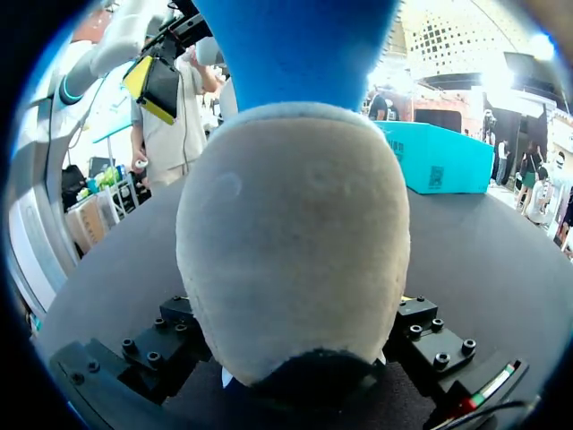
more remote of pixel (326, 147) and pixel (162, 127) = Pixel (162, 127).
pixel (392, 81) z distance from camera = 3914 mm.
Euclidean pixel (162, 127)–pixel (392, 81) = 5965 mm.
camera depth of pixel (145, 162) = 654 mm.
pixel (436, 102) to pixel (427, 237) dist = 6064 mm.
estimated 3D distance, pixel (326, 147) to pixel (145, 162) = 1005 mm.
